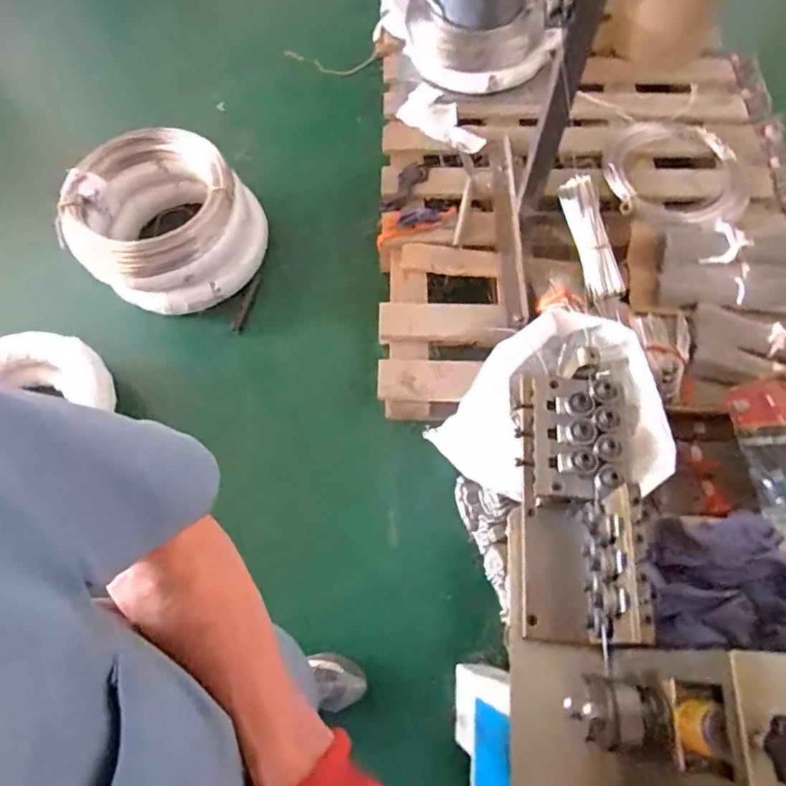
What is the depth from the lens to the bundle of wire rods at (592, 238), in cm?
145.0
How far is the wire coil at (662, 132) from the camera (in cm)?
153.2
